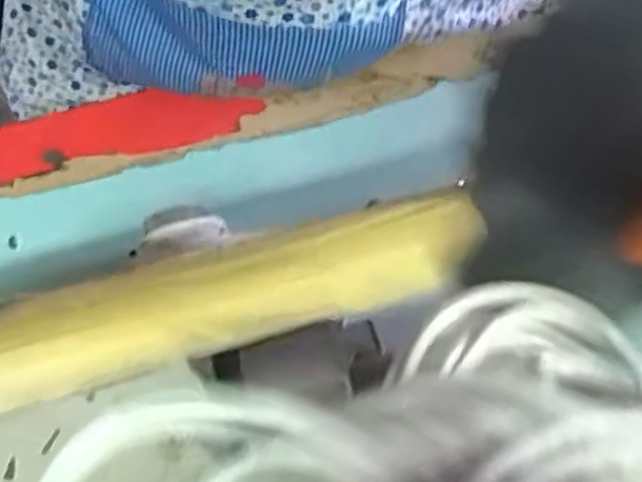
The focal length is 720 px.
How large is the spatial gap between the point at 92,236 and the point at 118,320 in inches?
7.01

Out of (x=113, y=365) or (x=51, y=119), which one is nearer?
(x=113, y=365)

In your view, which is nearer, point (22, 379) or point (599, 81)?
point (599, 81)

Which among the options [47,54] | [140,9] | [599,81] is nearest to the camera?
[599,81]

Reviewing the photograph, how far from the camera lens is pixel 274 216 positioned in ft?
1.446

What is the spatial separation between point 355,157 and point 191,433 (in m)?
0.223

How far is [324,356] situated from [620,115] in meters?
0.136

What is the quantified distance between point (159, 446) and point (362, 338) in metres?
0.087

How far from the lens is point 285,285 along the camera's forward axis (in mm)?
285

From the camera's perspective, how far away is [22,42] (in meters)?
0.440

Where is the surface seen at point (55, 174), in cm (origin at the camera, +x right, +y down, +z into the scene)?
(-16.5, -4.1, 44.6)

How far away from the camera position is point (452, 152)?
430mm

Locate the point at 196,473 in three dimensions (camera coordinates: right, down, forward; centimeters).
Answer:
(-4.6, 8.7, 26.5)

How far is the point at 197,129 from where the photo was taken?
1.479 ft

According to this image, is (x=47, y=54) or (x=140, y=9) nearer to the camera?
(x=140, y=9)

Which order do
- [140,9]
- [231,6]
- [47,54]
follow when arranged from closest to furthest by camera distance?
[231,6] → [140,9] → [47,54]

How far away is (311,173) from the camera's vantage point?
443mm

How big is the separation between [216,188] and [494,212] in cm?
21.5

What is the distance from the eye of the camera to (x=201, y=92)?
1.341ft

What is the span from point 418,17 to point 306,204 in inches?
5.19

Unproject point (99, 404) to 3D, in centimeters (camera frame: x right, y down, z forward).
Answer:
(-8.4, 6.2, 27.1)

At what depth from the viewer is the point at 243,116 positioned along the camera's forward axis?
0.451 meters

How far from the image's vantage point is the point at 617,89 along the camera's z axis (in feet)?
0.807
